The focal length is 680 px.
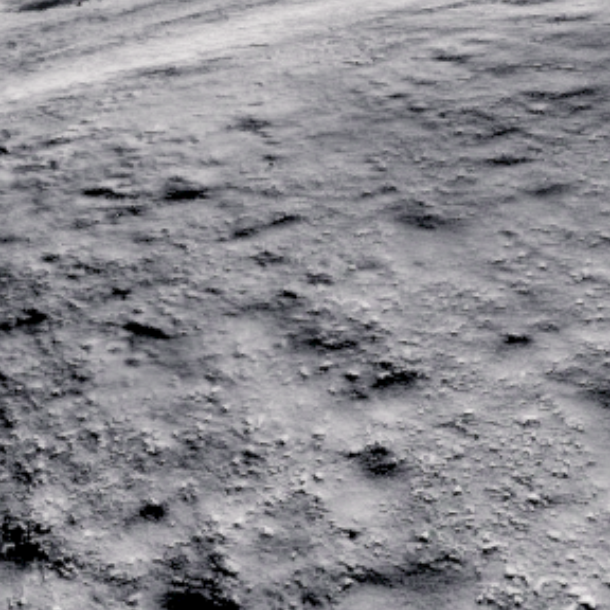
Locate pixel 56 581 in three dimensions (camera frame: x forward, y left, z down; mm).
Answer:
(6763, 2272, 2428)

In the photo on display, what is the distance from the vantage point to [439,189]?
10.3 metres

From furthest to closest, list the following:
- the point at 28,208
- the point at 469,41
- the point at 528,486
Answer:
the point at 469,41 → the point at 28,208 → the point at 528,486

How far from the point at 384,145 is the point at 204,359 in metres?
5.61

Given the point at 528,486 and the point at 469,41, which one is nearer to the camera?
the point at 528,486

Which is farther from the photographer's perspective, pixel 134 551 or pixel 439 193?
pixel 439 193

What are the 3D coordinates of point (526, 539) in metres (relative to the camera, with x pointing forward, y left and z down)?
(5.79, -1.74, 1.77)

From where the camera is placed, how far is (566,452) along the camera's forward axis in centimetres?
628

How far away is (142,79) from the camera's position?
21769 mm

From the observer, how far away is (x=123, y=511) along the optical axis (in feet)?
23.6

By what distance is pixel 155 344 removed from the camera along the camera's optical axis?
9.13 metres

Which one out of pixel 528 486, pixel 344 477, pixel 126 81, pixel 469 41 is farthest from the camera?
pixel 126 81

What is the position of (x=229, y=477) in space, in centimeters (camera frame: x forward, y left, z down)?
(715, 75, 163)

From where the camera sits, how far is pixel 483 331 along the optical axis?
7.76 m

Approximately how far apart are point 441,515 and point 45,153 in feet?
46.3

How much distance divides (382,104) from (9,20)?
68613 millimetres

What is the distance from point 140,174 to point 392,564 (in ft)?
33.0

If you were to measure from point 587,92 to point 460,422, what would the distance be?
7.67 metres

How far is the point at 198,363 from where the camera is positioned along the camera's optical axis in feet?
28.3

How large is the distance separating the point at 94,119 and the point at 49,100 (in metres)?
5.88

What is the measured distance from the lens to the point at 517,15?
16219mm

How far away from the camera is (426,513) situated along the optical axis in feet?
20.4

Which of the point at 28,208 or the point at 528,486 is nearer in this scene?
the point at 528,486
